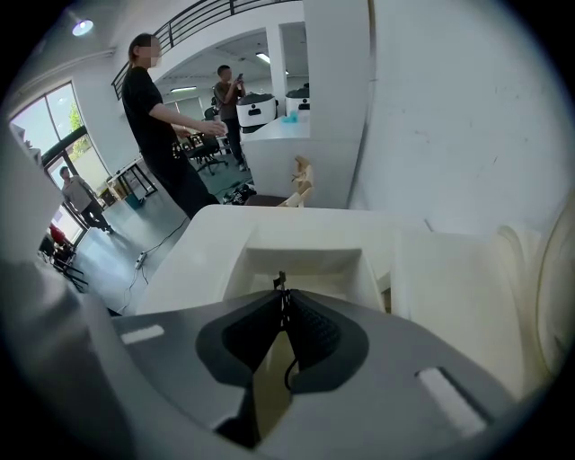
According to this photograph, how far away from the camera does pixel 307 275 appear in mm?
155

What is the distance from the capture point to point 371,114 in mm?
433

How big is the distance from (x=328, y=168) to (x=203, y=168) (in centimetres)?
272.9

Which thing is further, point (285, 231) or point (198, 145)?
point (198, 145)

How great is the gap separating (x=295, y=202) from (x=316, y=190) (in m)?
0.455

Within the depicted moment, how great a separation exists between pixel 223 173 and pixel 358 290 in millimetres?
2625

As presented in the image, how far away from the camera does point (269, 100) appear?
148.7cm

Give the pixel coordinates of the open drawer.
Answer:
[301,261]

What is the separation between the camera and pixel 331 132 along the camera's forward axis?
1.831 ft

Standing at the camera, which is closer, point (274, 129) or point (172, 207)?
point (274, 129)

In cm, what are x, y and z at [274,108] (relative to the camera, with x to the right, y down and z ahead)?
(-17.6, -174.1, 162.8)

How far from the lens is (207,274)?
17.6cm

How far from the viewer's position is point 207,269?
18.2 cm

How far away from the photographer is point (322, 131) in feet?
1.847

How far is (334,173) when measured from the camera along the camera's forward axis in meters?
0.722

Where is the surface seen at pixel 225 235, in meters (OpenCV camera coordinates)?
(-0.106, 0.017, 0.222)

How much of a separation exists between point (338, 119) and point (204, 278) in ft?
2.457

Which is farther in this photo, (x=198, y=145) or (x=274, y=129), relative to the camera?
(x=198, y=145)
